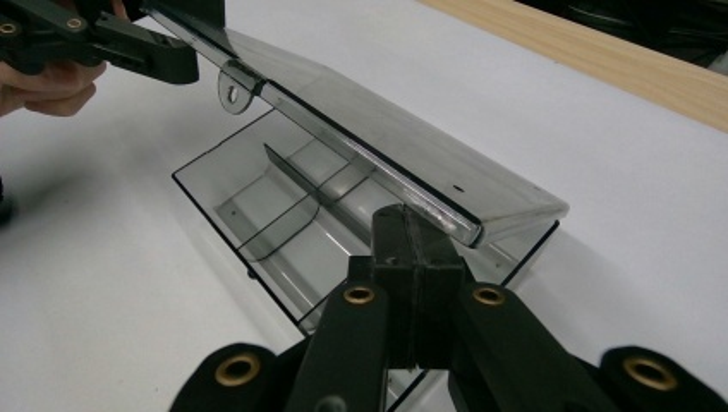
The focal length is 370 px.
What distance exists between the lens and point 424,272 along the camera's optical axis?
0.075 meters

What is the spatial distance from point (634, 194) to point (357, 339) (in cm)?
24.4

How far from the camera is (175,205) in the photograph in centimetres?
27.2

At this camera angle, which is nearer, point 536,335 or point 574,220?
point 536,335

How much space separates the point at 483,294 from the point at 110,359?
22.8 centimetres

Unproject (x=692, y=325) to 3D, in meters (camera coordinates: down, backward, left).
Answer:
(0.060, -0.186, -0.165)

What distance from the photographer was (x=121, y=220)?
270mm

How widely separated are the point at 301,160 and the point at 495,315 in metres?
0.231

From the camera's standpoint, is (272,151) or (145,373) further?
(272,151)

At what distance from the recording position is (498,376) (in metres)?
0.054

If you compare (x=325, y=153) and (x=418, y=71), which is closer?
(x=325, y=153)

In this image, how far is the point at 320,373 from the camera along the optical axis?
0.173ft

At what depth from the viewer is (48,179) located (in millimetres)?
306

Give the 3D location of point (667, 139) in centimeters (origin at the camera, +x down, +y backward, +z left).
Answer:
(-4.6, -25.5, -20.9)

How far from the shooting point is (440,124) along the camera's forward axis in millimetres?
287

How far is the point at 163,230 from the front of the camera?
10.22 inches

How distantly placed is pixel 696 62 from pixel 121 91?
5.335 feet
